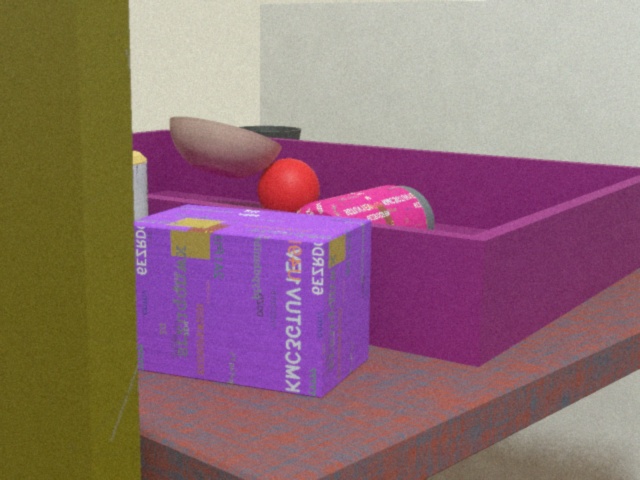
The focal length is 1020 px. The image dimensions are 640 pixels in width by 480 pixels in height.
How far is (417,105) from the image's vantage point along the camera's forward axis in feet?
4.973

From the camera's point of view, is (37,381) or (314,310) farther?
(314,310)

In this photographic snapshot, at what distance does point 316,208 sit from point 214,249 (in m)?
0.210

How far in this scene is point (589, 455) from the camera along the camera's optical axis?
1.400 m

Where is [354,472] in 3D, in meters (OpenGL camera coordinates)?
(0.016, -0.106, -0.464)

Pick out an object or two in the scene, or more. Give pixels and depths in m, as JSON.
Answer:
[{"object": "bowl", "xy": [222, 147], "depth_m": 0.971}]

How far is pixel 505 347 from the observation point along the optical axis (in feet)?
2.048

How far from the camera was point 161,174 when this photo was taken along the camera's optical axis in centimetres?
121.5

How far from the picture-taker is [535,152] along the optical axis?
1392 millimetres

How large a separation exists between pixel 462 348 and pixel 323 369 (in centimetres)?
10.1

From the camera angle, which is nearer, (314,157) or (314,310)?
(314,310)

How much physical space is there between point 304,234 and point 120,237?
0.214 metres

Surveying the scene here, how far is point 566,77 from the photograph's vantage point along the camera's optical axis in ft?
4.413

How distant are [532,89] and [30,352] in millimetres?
1123

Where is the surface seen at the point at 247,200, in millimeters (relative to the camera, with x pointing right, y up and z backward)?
(-83, 45, -1160)

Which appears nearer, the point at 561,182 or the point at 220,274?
the point at 220,274

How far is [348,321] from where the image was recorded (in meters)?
0.567

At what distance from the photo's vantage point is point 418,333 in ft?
2.007
